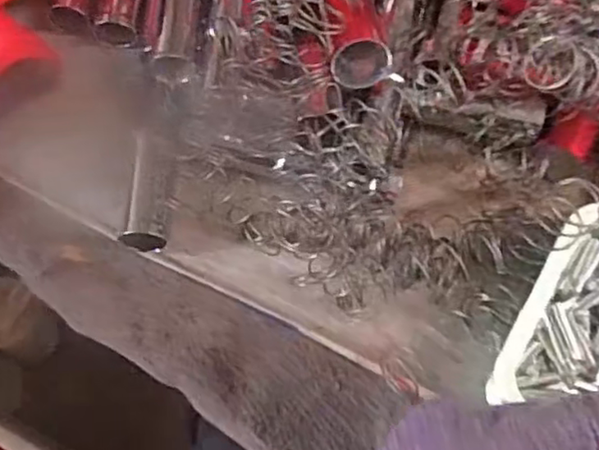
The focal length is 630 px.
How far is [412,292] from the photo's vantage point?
36.6 cm

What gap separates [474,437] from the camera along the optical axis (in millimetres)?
245

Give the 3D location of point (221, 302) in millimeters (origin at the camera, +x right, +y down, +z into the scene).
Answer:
(-45, 43, 350)

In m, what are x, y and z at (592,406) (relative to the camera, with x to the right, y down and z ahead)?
(0.093, 0.059, 0.232)

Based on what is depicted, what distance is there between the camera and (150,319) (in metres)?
0.34

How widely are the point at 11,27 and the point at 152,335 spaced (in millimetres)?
218

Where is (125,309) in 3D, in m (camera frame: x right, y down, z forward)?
(-0.098, 0.047, 0.341)

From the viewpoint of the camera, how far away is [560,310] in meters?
0.34

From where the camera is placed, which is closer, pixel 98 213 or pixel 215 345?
pixel 215 345

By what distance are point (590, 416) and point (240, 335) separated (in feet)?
0.56

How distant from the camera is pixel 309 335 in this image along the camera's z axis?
0.35m

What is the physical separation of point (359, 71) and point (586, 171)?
15.8cm

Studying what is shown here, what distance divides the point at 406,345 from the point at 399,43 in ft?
0.56

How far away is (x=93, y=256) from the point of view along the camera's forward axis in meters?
0.35

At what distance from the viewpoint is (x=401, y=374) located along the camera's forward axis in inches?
13.50

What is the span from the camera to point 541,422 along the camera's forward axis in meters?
0.23

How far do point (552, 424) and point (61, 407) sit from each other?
782 mm

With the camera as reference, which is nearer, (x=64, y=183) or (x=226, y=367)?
(x=226, y=367)

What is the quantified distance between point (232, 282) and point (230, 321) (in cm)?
2.3

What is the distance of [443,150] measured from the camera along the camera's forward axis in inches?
15.84
